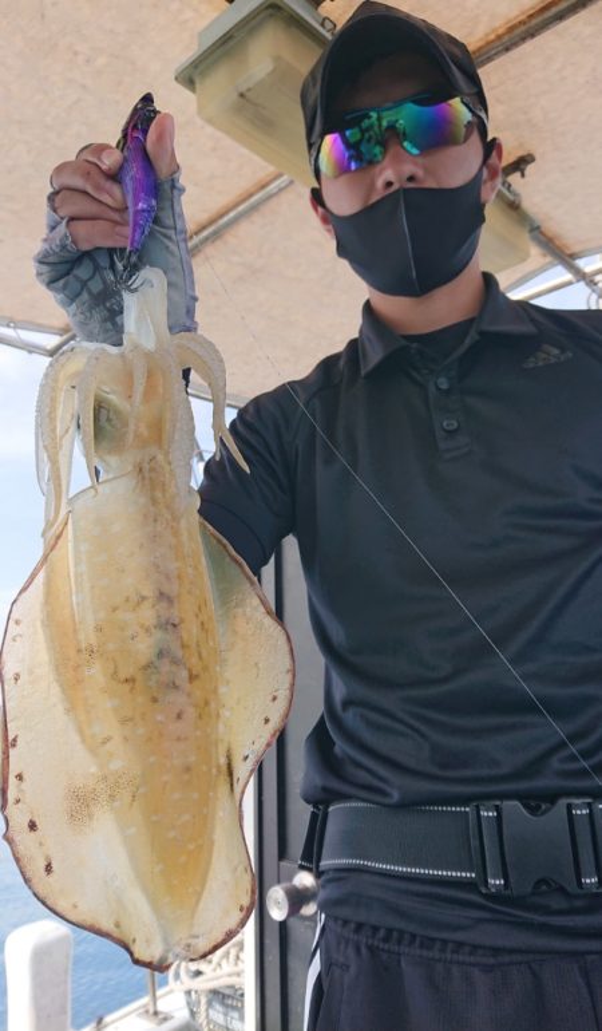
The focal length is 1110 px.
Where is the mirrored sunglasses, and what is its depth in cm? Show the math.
Position in the image: (400, 121)
Opposite edges: (315, 155), (482, 109)
Span in the image = sqrt((482 - 315)^2 + (155 - 109)^2) = 173 px
True span: about 14.2 cm
Distance from the camera = focal length * true span / span in the image = 1110 * 14.2 / 173 = 91.1 cm
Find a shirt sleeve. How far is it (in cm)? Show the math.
Position in the image: (256, 489)
Opposite edges: (248, 565), (272, 391)
Span in the image = sqrt((272 - 248)^2 + (565 - 391)^2) = 176 px
True span: about 14.2 cm
Distance from the camera = focal length * true span / span in the image = 1110 * 14.2 / 176 = 89.6 cm
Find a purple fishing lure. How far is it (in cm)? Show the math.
Position in the image: (137, 184)
Opposite edges: (129, 288), (145, 94)
Span in the image = sqrt((145 - 129)^2 + (288 - 94)^2) = 195 px
True span: about 13.0 cm
Distance from the camera = focal length * true span / span in the image = 1110 * 13.0 / 195 = 74.0 cm
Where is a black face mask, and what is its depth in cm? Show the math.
Position in the image: (412, 237)
Opposite edges: (340, 256), (483, 214)
Span in the image = sqrt((483 - 340)^2 + (256 - 214)^2) = 149 px
True span: about 12.5 cm
Distance from the camera = focal length * true span / span in the image = 1110 * 12.5 / 149 = 93.1 cm
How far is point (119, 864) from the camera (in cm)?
66.5
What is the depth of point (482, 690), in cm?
77.6
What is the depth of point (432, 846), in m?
0.758
